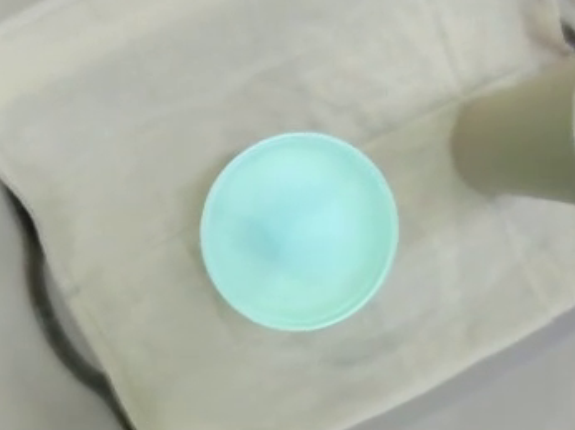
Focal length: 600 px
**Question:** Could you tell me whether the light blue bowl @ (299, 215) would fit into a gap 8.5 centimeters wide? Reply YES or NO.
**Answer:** NO

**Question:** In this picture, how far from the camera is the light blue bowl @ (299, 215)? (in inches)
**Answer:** 14.6 inches

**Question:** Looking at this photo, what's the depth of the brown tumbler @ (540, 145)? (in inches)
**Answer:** 11.4 inches

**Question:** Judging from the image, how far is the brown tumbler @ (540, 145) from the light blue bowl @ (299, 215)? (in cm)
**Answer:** 15.1 centimeters

